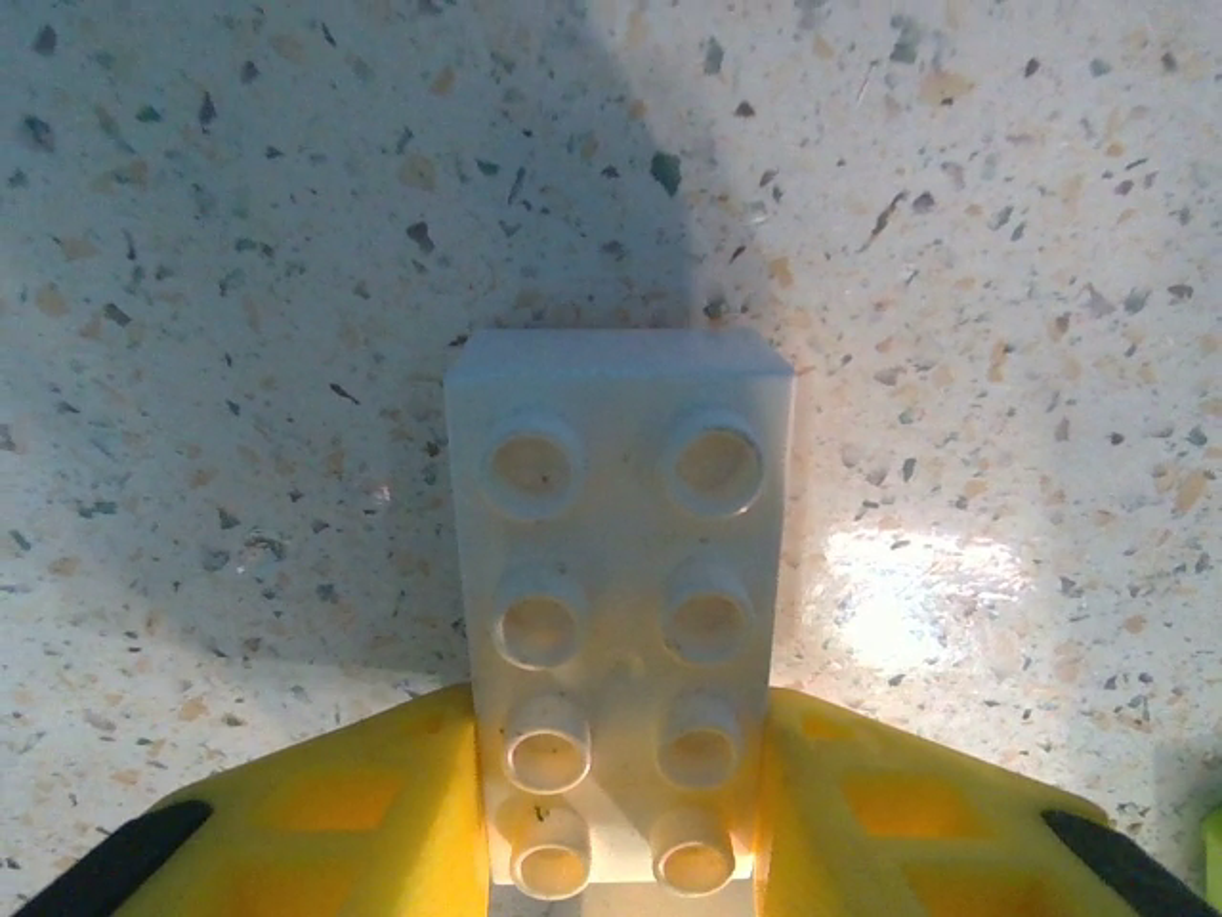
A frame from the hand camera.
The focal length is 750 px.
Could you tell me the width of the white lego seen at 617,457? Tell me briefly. Just about 3.2 cm.
